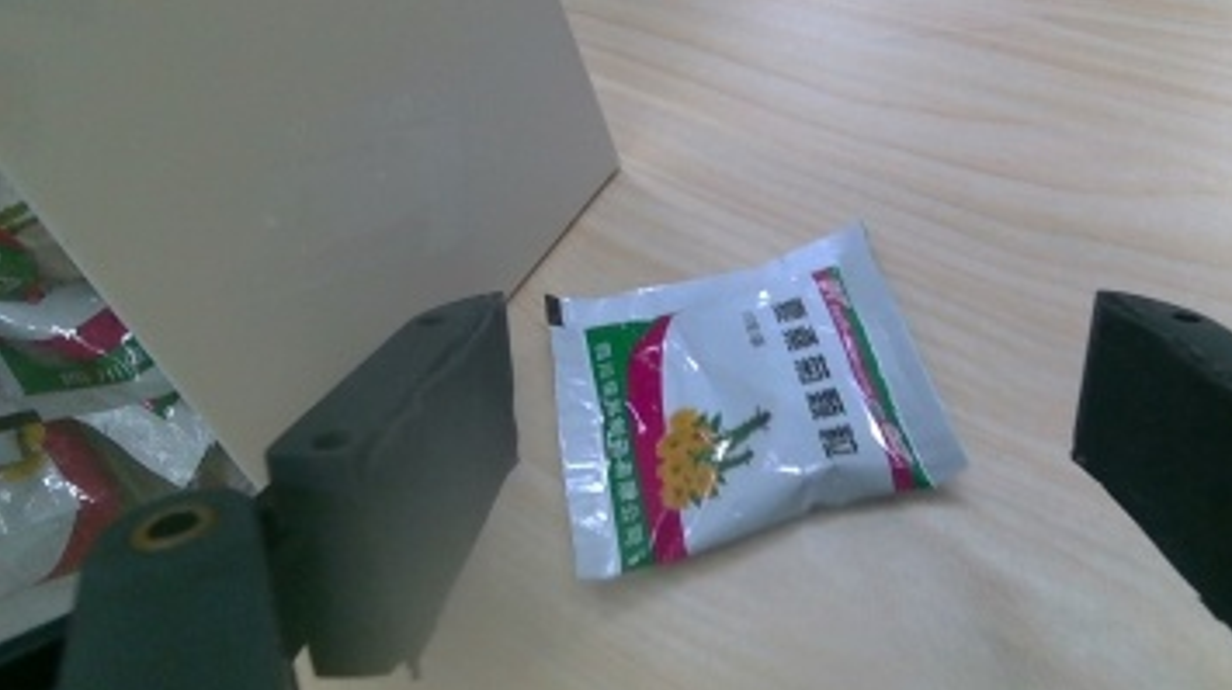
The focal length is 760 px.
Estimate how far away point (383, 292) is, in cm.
16.3
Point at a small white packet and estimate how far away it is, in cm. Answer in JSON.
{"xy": [751, 407], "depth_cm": 16.2}
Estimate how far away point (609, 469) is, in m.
0.161
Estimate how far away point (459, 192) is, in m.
0.173
